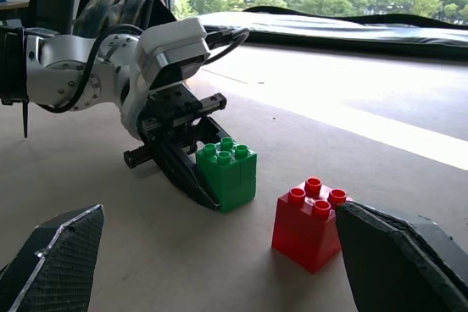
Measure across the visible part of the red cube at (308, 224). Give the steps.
Real size ≈ 5.2 cm
Edges: (303, 267), (315, 177)
Size in the image = √((315 - 303)² + (267 - 177)²) = 91 px
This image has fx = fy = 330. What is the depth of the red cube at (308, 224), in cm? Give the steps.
Depth = focal length · real size / size in the image = 330 · 5.2 / 91 = 18.9 cm
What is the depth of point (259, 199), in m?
0.248
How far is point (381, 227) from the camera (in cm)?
7.6
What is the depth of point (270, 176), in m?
0.273
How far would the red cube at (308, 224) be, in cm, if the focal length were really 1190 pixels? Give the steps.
Depth = focal length · real size / size in the image = 1190 · 5.2 / 91 = 68.0 cm
